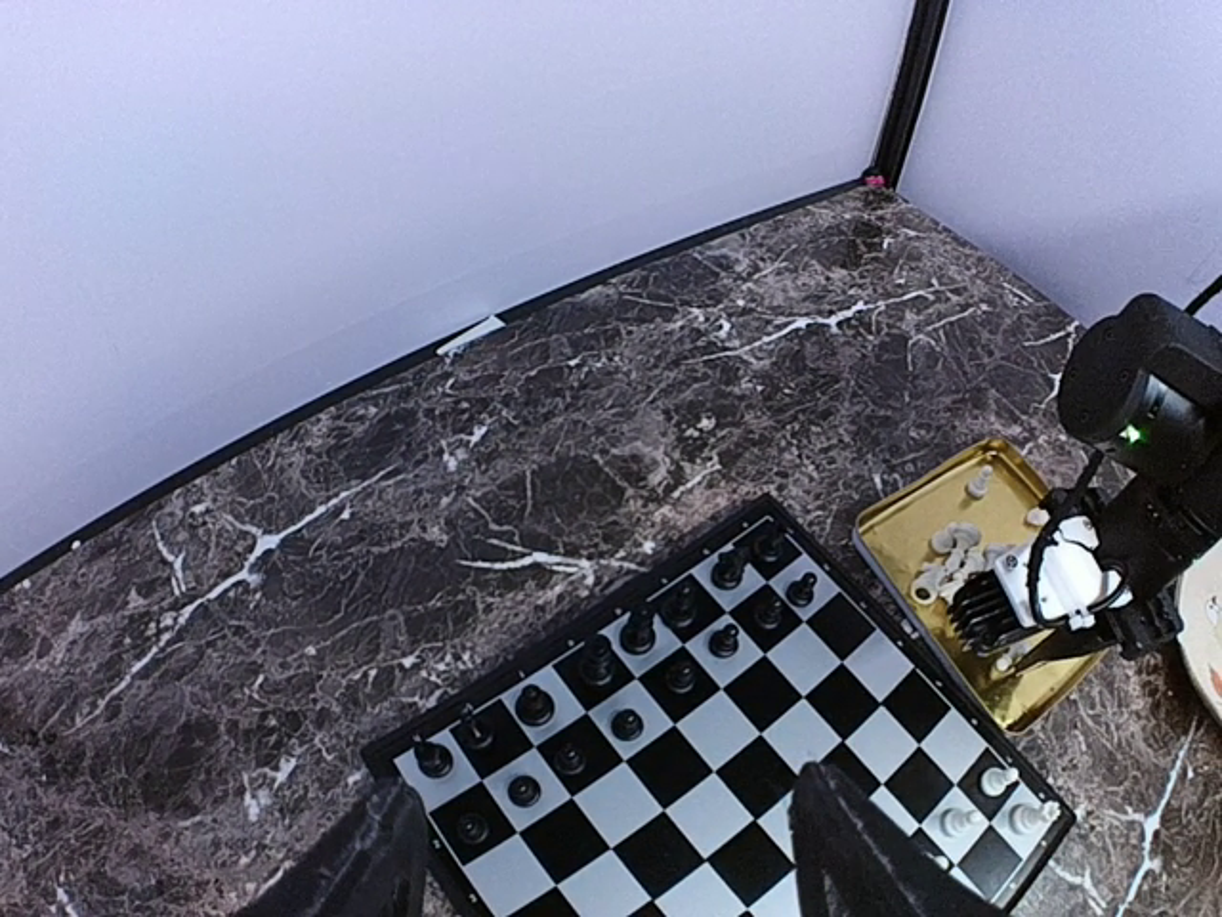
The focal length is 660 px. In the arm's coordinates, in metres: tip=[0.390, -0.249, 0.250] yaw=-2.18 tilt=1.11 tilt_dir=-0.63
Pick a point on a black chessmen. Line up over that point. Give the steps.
Black chessmen: pixel (531, 705)
Going straight down, the gripper lands at: (586, 878)
Error right in the picture ≈ -0.026 m
Error up in the picture ≈ 0.082 m
Picture right, in the arm's axes = (cos(yaw), sin(yaw)) = (cos(-2.18), sin(-2.18)) = (-0.572, -0.820)
Picture up, in the arm's axes = (-sin(yaw), cos(yaw)) = (0.820, -0.572)
Move = error right * picture right + error up * picture up = -0.026 * (-0.572, -0.820) + 0.082 * (0.820, -0.572) = (0.082, -0.026) m
Goal = tip + move = (0.390, -0.249) + (0.082, -0.026) = (0.472, -0.275) m
Length of the move = sqrt(0.082^2 + (-0.026)^2) = 0.086 m
Lined up before the move (within 0.02 m)? 0.086 >= 0.02, so no
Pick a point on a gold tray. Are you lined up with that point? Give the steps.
Gold tray: pixel (898, 526)
Going straight down, the gripper lands at: (586, 878)
Error right in the picture ≈ 0.206 m
Error up in the picture ≈ 0.203 m
Picture right, in the arm's axes = (cos(yaw), sin(yaw)) = (cos(-2.18), sin(-2.18)) = (-0.572, -0.820)
Picture up, in the arm's axes = (-sin(yaw), cos(yaw)) = (0.820, -0.572)
Move = error right * picture right + error up * picture up = 0.206 * (-0.572, -0.820) + 0.203 * (0.820, -0.572) = (0.049, -0.285) m
Goal = tip + move = (0.390, -0.249) + (0.049, -0.285) = (0.439, -0.534) m
Length of the move = sqrt(0.049^2 + (-0.285)^2) = 0.289 m
Lined up (within 0.02 m)? 0.289 >= 0.02, so no
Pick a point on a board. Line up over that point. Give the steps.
Board: pixel (669, 826)
Going straight down, the gripper lands at: (586, 878)
Error right in the picture ≈ 0.039 m
Error up in the picture ≈ 0.025 m
Picture right, in the arm's axes = (cos(yaw), sin(yaw)) = (cos(-2.18), sin(-2.18)) = (-0.572, -0.820)
Picture up, in the arm's axes = (-sin(yaw), cos(yaw)) = (0.820, -0.572)
Move = error right * picture right + error up * picture up = 0.039 * (-0.572, -0.820) + 0.025 * (0.820, -0.572) = (-0.002, -0.046) m
Goal = tip + move = (0.390, -0.249) + (-0.002, -0.046) = (0.388, -0.295) m
Length of the move = sqrt((-0.002)^2 + (-0.046)^2) = 0.046 m
Lined up before the move (within 0.02 m)? 0.046 >= 0.02, so no
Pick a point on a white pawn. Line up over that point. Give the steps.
White pawn: pixel (999, 778)
Going straight down, the gripper lands at: (586, 878)
Error right in the picture ≈ 0.222 m
Error up in the picture ≈ 0.027 m
Picture right, in the arm's axes = (cos(yaw), sin(yaw)) = (cos(-2.18), sin(-2.18)) = (-0.572, -0.820)
Picture up, in the arm's axes = (-sin(yaw), cos(yaw)) = (0.820, -0.572)
Move = error right * picture right + error up * picture up = 0.222 * (-0.572, -0.820) + 0.027 * (0.820, -0.572) = (-0.105, -0.197) m
Goal = tip + move = (0.390, -0.249) + (-0.105, -0.197) = (0.285, -0.446) m
Length of the move = sqrt((-0.105)^2 + (-0.197)^2) = 0.223 m
Lined up before the move (within 0.02 m)? 0.223 >= 0.02, so no
